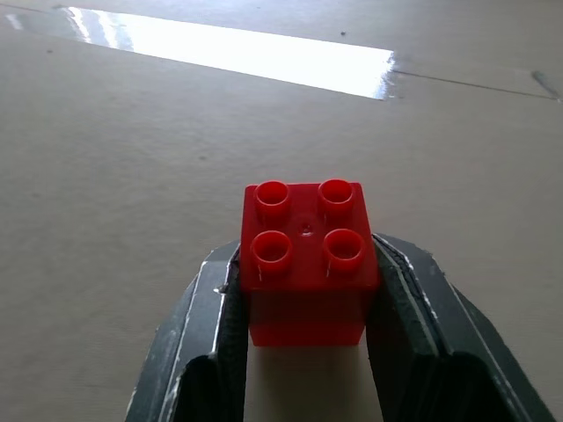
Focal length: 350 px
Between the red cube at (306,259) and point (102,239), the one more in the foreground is the red cube at (306,259).
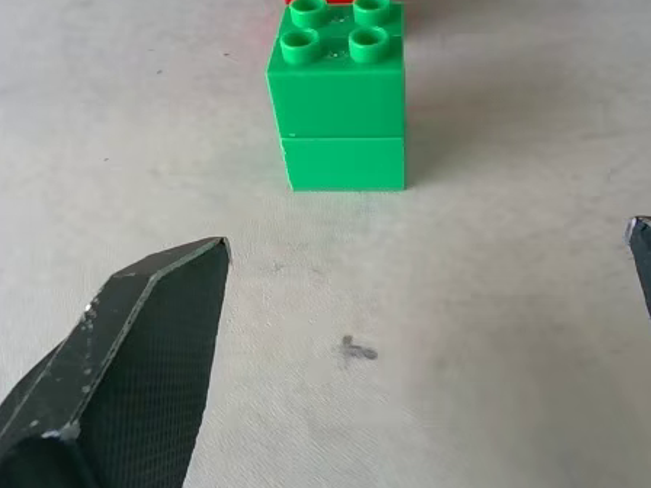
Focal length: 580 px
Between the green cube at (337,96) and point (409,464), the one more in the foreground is point (409,464).
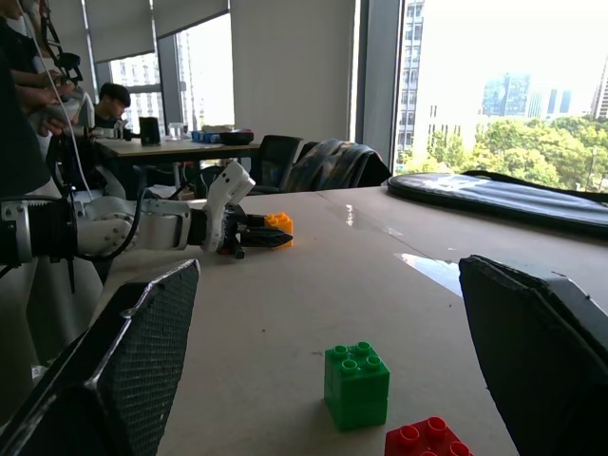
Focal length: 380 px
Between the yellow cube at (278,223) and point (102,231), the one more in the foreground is point (102,231).
